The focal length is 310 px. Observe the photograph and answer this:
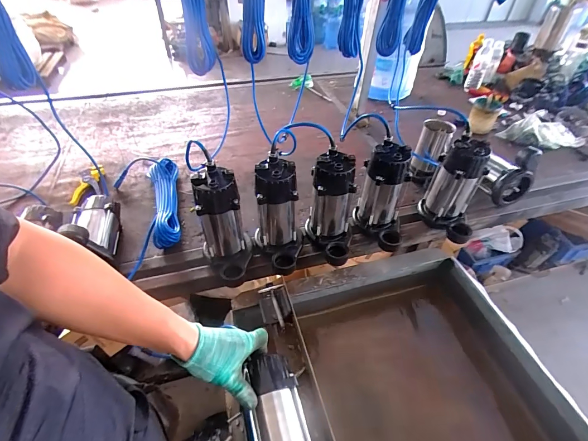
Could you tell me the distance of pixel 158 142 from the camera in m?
1.161

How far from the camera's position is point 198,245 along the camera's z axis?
0.810 m

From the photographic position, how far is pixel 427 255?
764mm

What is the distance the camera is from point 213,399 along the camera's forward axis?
1.214 metres

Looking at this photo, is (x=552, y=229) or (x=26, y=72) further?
(x=552, y=229)

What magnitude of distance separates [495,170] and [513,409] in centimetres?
59.0

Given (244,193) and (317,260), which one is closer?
(317,260)

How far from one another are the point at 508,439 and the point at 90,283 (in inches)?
29.67

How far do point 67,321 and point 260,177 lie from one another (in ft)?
1.288

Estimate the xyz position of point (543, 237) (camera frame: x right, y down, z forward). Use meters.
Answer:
(1.199, 0.082, 1.511)

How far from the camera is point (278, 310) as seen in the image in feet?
2.153

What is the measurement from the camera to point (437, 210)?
831 mm

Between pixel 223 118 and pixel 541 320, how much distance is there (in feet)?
5.541

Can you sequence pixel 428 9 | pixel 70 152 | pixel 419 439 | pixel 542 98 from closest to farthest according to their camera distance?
pixel 419 439 < pixel 428 9 < pixel 70 152 < pixel 542 98

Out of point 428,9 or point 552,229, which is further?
point 552,229

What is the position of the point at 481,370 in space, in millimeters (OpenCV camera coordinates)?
(390, 311, 654)

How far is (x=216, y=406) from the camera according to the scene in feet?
3.947

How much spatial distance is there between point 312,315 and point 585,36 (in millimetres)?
1989

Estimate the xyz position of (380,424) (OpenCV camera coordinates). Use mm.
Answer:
(179, 422, 651)

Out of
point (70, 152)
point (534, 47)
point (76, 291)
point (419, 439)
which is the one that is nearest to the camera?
point (76, 291)

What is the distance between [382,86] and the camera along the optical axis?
4.335 ft

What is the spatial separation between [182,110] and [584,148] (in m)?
1.500

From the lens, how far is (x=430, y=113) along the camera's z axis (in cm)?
121.0
